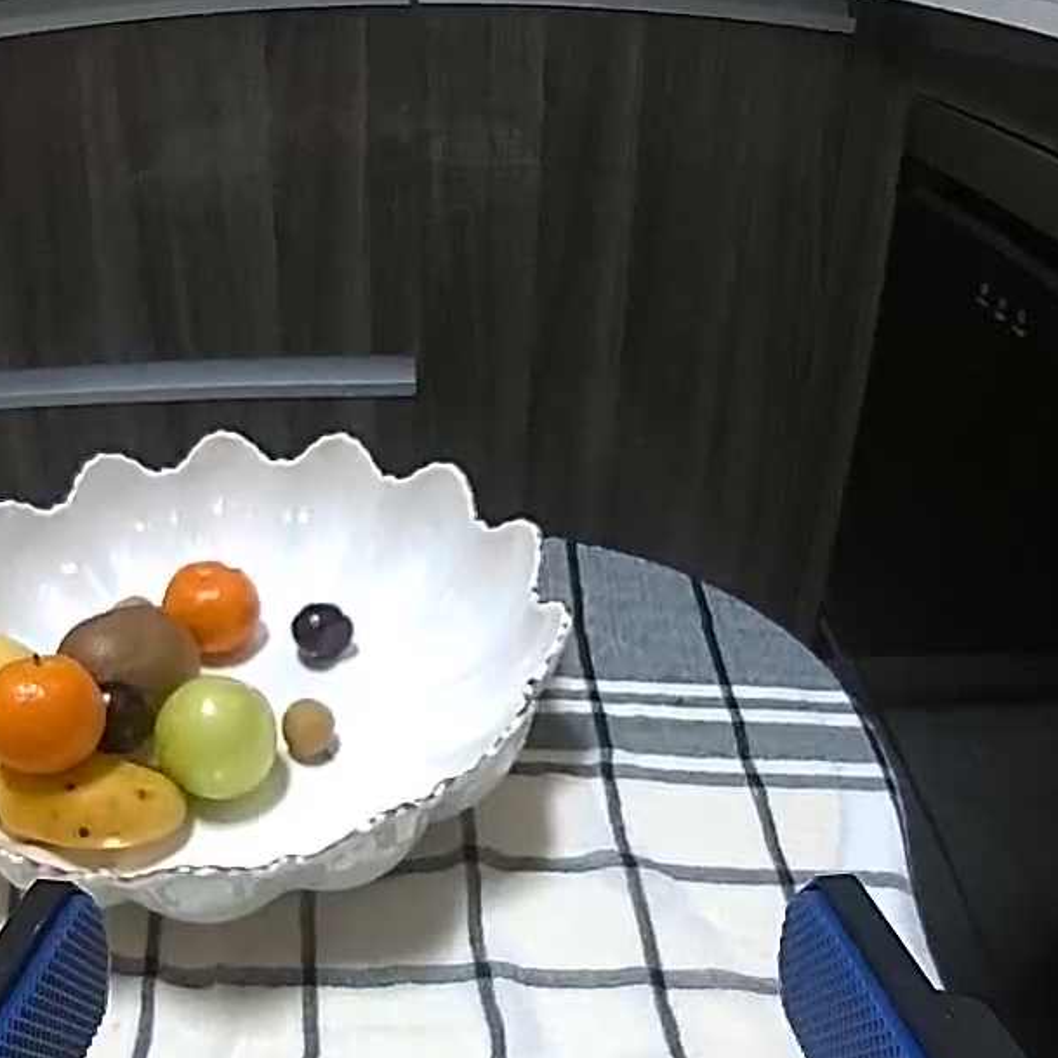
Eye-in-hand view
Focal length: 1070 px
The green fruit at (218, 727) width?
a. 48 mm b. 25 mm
a
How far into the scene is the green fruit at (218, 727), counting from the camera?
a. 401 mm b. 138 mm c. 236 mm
a
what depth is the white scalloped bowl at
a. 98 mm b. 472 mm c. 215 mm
b
